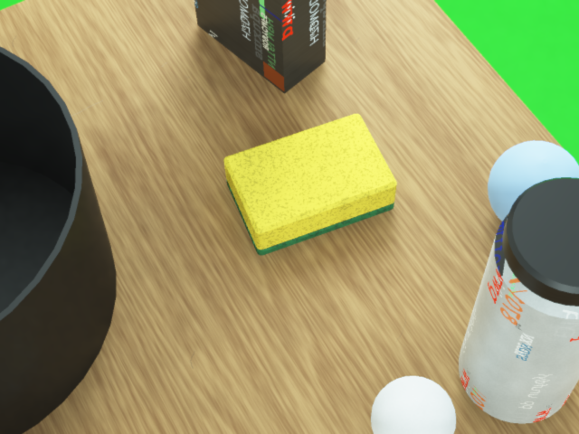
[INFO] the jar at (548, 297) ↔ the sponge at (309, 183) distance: 19.8 cm
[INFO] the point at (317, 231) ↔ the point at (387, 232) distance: 4.2 cm
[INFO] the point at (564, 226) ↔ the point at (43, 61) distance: 38.7 cm
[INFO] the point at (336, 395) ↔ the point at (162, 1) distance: 30.8 cm
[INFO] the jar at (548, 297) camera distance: 41.1 cm
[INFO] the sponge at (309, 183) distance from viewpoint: 57.7 cm
